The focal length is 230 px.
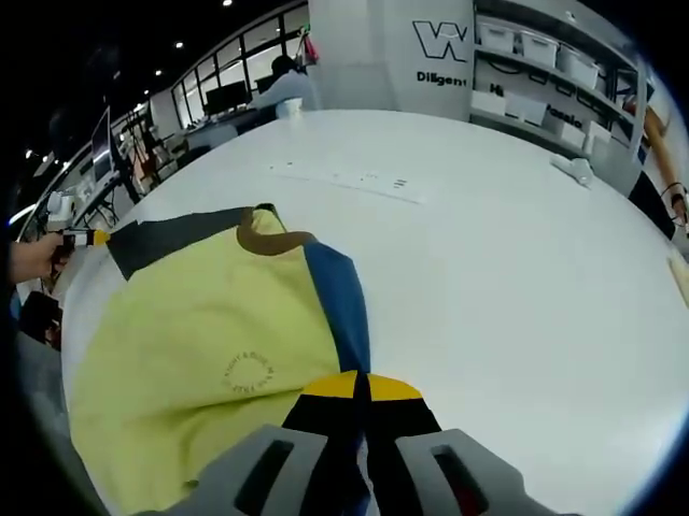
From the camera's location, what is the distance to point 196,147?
72.79 inches

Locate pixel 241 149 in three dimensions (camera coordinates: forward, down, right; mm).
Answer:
(501, -328, -315)

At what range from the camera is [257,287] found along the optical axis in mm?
160

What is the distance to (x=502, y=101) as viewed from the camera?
1.070 meters

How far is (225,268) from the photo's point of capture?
17.8 centimetres

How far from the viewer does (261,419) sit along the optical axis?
0.105m

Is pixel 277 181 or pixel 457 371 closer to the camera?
pixel 457 371

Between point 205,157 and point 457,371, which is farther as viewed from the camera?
point 205,157

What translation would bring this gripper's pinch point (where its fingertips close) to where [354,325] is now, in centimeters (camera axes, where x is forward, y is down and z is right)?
(0.6, -2.2, -1.3)

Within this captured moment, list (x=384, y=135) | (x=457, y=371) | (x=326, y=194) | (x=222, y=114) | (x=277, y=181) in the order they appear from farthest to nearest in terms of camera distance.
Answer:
(x=222, y=114), (x=384, y=135), (x=277, y=181), (x=326, y=194), (x=457, y=371)

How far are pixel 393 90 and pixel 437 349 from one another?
50.76 inches

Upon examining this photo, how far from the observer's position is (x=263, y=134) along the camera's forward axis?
59.1cm

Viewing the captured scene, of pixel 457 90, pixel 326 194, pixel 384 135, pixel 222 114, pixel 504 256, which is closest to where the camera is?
pixel 504 256

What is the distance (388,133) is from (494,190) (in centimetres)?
30.4

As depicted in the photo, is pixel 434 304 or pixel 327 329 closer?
pixel 327 329

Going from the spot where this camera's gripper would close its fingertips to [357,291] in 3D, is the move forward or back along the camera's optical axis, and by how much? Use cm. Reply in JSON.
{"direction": "forward", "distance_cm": 2.0}

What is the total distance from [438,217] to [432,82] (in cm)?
235.6

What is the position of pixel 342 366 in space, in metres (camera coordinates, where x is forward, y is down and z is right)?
(0.124, 0.056, -0.008)

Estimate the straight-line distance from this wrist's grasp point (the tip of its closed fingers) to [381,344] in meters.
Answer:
0.018

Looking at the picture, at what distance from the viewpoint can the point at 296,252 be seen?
166mm

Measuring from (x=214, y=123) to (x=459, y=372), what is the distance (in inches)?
100.98

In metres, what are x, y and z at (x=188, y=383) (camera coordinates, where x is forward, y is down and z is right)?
(0.109, 0.077, -0.114)

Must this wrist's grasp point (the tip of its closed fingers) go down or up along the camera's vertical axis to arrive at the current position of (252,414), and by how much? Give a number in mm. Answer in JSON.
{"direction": "down", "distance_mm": 33}

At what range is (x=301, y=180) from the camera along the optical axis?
0.311m

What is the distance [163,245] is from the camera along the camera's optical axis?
234mm

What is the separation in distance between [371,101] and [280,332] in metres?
1.205

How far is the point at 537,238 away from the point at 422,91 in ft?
7.769
